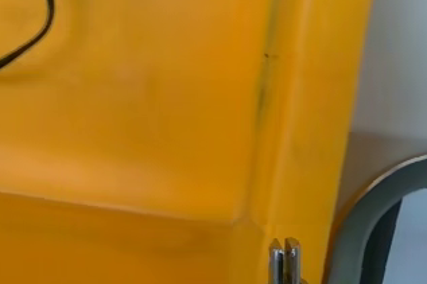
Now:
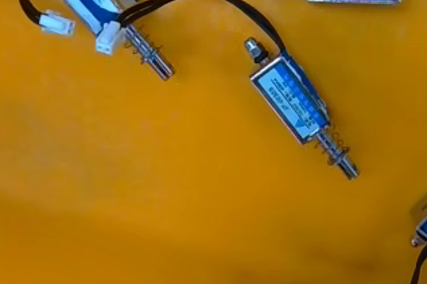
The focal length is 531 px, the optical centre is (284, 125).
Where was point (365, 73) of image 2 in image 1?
out of view
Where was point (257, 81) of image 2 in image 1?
out of view
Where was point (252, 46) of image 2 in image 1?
out of view
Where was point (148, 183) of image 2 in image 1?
out of view
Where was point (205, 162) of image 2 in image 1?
out of view
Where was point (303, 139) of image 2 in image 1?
out of view
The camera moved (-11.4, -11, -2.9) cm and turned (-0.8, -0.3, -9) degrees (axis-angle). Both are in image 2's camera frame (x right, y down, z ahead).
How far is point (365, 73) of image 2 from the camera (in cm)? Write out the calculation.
Same point in image 1: out of view, so can't triangulate
Estimated depth ≈ 18.8 cm
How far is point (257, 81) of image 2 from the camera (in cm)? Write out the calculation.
Same point in image 1: out of view, so can't triangulate
Estimated depth ≈ 17.4 cm
